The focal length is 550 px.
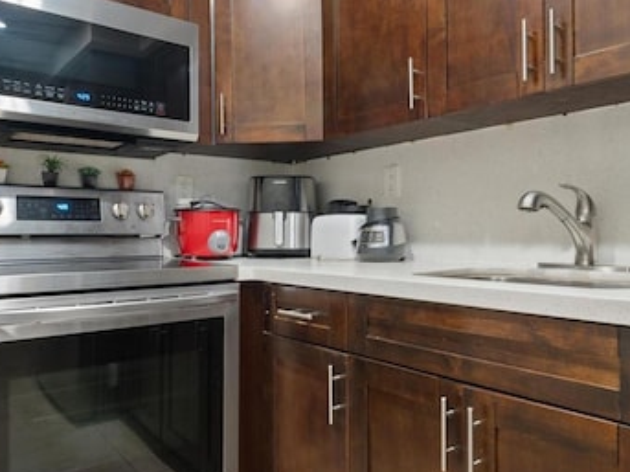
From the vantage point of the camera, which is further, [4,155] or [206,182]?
[206,182]

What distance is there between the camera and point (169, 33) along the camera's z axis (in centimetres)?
183

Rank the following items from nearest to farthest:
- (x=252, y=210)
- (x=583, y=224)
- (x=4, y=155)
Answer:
(x=583, y=224)
(x=4, y=155)
(x=252, y=210)

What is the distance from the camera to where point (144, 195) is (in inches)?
81.2

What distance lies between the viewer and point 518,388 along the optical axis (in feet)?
3.45

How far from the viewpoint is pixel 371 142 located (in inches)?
81.7

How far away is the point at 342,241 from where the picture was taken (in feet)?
6.58

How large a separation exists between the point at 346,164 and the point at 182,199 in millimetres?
696

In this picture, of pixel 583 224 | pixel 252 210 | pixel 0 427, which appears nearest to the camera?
pixel 0 427

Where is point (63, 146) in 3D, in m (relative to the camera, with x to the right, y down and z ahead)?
(-0.88, -0.31, 1.88)

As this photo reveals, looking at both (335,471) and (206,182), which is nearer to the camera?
(335,471)

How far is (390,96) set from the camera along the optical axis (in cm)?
174

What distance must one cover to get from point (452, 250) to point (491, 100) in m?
0.61

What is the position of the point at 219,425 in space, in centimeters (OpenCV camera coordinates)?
(-29, 57, 164)

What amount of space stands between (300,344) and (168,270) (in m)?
0.43

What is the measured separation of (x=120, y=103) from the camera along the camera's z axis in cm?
172

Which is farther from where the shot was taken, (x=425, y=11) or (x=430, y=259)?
(x=430, y=259)

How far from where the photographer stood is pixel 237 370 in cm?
167

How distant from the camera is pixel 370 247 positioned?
1.91 meters

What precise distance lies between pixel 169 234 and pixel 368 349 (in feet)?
3.64

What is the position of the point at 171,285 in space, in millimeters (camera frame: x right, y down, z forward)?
(-409, 141, 1535)

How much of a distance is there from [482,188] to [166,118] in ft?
3.55

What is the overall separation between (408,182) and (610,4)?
3.06ft
